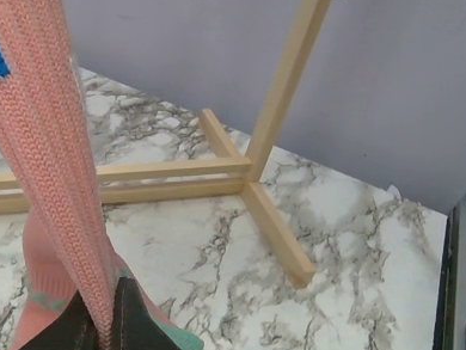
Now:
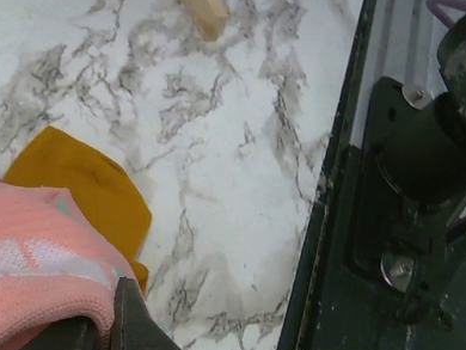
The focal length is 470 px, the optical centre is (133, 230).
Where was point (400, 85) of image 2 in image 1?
out of view
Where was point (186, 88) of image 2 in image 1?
[281, 336]
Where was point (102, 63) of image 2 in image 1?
[205, 314]
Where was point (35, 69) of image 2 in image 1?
hidden
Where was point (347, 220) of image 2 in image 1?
out of view
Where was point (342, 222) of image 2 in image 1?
out of view
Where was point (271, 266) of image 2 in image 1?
out of view
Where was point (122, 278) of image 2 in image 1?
on the gripper
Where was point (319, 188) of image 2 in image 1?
out of view
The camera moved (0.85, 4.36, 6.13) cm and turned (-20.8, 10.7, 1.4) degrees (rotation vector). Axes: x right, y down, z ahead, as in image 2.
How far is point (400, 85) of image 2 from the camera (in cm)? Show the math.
Same point in image 1: out of view, so can't triangulate
Estimated depth ≈ 40.2 cm
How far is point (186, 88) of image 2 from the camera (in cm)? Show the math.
Same point in image 1: (281, 336)
Lens distortion: small
With the camera's turn undone = (281, 336) rotated by (20.8, -10.7, -1.4) degrees = (187, 160)
Parallax in y = 160 - 88 = 72 px
Pixels from centre = 160 - 230 = -70 px
Depth = (focal length · move down - pixels from centre · move ahead) / parallax = (470 · 4.36 - (-70) · 6.13) / 72 = (2049.2 - (-429.1)) / 72 = 2478.3 / 72 = 34.4 cm
